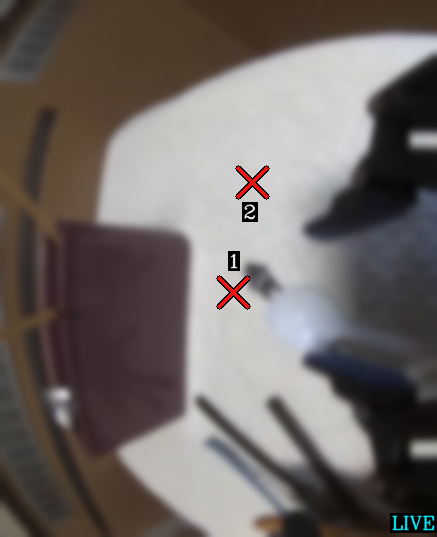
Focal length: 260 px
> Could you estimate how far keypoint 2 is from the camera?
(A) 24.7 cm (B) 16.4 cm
B
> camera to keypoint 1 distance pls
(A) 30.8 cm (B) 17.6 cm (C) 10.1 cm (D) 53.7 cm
B
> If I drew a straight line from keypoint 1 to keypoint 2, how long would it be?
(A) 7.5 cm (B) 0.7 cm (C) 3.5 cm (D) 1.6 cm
A
